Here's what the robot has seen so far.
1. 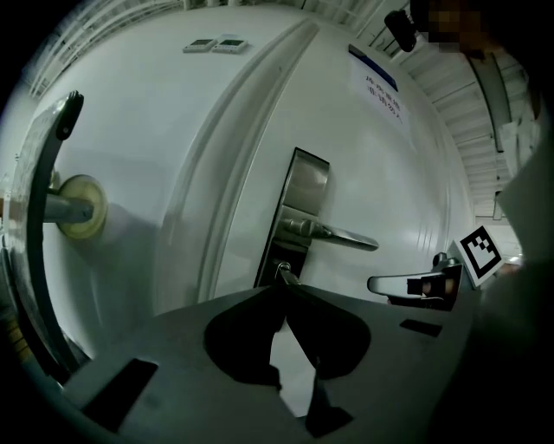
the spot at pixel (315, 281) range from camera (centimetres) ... 22.1
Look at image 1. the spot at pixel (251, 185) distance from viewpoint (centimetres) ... 18.9
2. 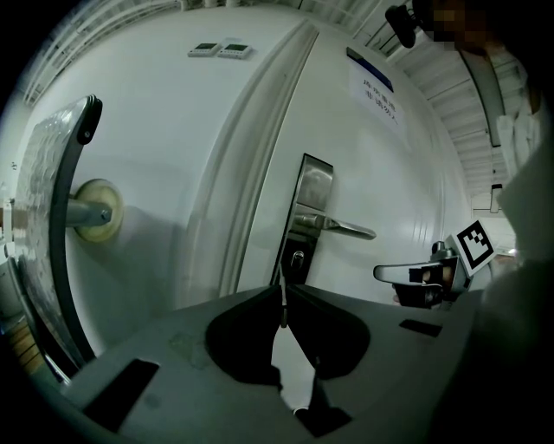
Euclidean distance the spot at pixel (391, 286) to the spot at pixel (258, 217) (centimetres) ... 47.5
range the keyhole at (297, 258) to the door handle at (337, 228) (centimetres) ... 9.2
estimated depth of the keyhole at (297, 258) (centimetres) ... 23.2
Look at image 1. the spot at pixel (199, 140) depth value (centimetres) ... 18.0
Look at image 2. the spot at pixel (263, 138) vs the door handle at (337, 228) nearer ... door handle at (337, 228)
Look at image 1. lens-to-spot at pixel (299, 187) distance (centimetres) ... 19.6
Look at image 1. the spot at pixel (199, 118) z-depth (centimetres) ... 17.9
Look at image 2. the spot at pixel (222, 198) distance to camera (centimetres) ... 21.9
